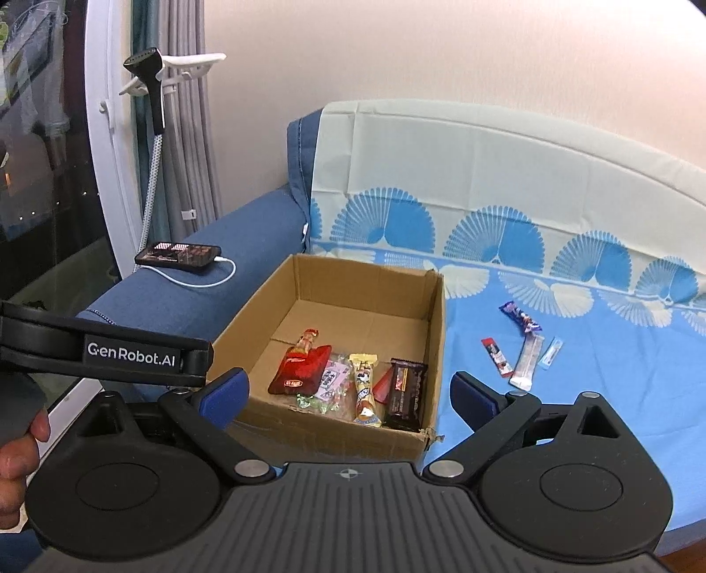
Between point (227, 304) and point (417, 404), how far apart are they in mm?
351

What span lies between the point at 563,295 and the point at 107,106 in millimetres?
1536

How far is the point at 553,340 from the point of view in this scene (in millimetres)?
577

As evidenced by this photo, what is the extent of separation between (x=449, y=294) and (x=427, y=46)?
0.712 m

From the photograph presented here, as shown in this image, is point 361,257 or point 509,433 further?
point 361,257

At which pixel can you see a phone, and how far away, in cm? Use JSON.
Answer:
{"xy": [178, 255], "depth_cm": 52.1}

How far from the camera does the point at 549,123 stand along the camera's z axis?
63.5cm

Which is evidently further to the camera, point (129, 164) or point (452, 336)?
point (129, 164)

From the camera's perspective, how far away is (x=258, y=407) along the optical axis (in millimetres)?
331

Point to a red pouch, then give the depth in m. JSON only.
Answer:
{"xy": [300, 372], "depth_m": 0.477}

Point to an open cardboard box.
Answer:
(434, 334)

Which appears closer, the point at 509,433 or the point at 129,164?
the point at 509,433

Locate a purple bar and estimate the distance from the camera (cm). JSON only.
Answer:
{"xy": [520, 318], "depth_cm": 62.0}

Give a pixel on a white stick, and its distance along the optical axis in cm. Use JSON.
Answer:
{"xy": [526, 361], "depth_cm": 53.5}

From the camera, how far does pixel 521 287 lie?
0.743 meters

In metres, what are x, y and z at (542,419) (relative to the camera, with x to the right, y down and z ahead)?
(0.054, 0.035, 0.077)

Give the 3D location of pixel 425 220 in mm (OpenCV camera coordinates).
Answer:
(191, -190, 810)

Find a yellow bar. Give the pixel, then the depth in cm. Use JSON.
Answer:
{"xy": [366, 390], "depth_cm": 42.8}

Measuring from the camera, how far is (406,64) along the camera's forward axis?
78.0 centimetres

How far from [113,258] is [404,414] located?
121.9cm

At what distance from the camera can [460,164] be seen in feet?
2.422

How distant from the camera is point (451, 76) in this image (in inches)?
29.98

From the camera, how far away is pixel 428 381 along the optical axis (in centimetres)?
42.2
